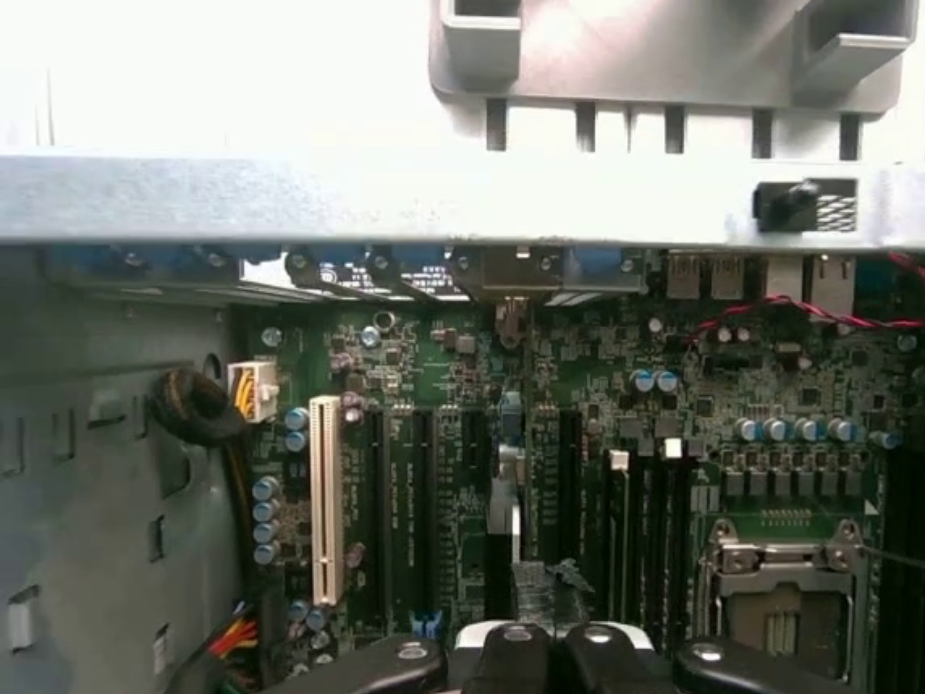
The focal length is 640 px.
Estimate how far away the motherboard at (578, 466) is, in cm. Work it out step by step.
Real size ≈ 27.5 cm
Endpoints: (250, 461), (886, 471)
Size in pixels = √((886 - 250)² + (471 - 461)²) = 636 px
Distance = focal length × real size / size in pixels = 640 × 27.5 / 636 = 27.7 cm
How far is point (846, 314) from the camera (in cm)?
24.0
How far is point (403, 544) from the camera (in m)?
0.27
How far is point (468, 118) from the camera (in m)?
0.28
